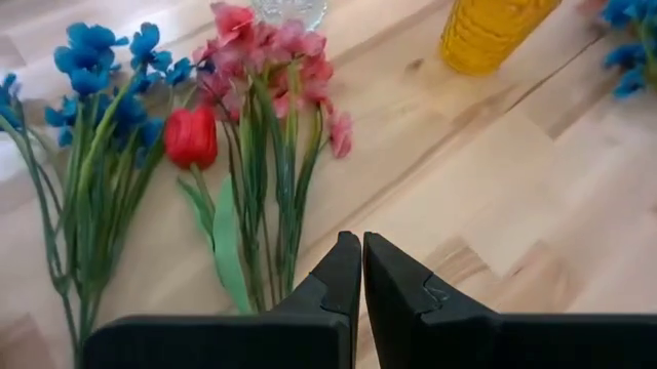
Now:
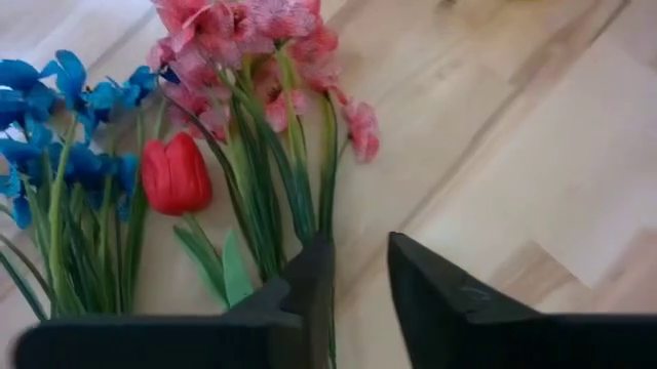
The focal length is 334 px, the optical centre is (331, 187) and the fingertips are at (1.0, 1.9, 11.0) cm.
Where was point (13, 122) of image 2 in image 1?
[84, 68]
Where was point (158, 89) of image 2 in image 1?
[193, 77]
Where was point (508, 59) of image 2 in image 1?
[451, 109]
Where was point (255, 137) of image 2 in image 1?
[259, 120]
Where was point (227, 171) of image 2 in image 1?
[233, 142]
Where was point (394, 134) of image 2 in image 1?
[363, 144]
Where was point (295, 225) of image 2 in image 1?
[278, 188]
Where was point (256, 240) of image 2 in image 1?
[243, 196]
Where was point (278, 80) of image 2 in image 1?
[286, 84]
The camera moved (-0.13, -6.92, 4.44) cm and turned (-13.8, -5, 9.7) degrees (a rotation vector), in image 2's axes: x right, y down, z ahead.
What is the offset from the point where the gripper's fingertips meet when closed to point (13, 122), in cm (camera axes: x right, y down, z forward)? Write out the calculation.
Same point in image 1: (84, 68)
Lens distortion: small
Corrected for the turn = (84, 68) rotated by (13.8, 5, -9.7) degrees = (80, 24)
Disparity in y = 24 - 122 = -98 px
Pixels from centre = 24 - 187 = -163 px
Depth = (focal length · move down - pixels from centre · move ahead) / disparity = (334 · (-6.92) - (-163) · 4.44) / (-98) = (-2311.28 - (-723.72)) / (-98) = -1587.56 / (-98) = 16.2 cm
Right of the camera ≈ -15.6 cm
Down from the camera ≈ -3.2 cm
Offset = (right, down, depth) - fingertips = (-15.6, -3.2, 16.2) - (1.0, 1.9, 11.0) = (-16.6, -5.1, 5.2) cm
Between the fingers? no
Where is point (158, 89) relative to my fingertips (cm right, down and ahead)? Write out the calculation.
Same point in image 1: (193, 77)
Lens distortion: small
Corrected for the turn = (193, 77) rotated by (13.8, 5, -9.7) degrees = (189, 10)
Disparity in y = 10 - 89 = -79 px
Pixels from centre = 10 - 187 = -177 px
Depth = (focal length · move down - pixels from centre · move ahead) / disparity = (334 · (-6.92) - (-177) · 4.44) / (-79) = (-2311.28 - (-785.88)) / (-79) = -1525.4 / (-79) = 19.3 cm
Right of the camera ≈ -10.2 cm
Down from the camera ≈ -5.7 cm
Offset = (right, down, depth) - fingertips = (-10.2, -5.7, 19.3) - (1.0, 1.9, 11.0) = (-11.2, -7.6, 8.3) cm
Between the fingers? no
